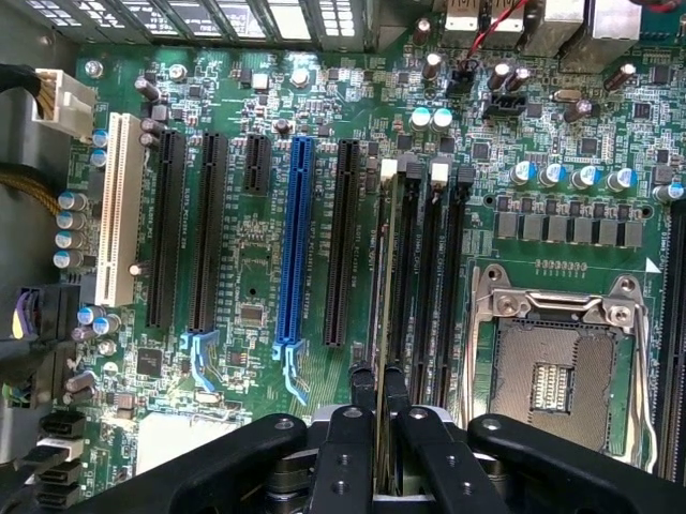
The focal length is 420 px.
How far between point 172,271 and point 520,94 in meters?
0.17

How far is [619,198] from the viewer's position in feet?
0.59

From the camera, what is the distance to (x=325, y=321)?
18.4 centimetres

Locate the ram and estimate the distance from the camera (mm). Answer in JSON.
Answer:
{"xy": [379, 269], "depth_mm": 187}

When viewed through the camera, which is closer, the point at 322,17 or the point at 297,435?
the point at 297,435

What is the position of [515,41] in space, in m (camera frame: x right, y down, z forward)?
(0.073, -0.093, 0.177)

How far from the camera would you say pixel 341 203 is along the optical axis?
0.18 meters

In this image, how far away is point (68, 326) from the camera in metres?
0.19

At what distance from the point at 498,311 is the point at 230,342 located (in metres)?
0.12

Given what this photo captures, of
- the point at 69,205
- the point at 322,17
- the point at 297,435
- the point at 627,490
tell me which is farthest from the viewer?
the point at 69,205

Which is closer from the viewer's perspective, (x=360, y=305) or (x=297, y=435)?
(x=297, y=435)

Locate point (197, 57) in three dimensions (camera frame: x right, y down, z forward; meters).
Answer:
(-0.068, -0.096, 0.196)

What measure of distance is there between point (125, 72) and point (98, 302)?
0.358 feet

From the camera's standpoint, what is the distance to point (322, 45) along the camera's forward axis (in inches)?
7.36

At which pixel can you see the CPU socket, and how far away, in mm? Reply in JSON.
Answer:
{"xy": [558, 375], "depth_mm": 180}

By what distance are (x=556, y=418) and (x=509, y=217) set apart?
88mm

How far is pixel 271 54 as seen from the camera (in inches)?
7.60

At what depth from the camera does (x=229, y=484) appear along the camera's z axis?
0.08 metres

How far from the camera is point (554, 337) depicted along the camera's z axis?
0.590 feet
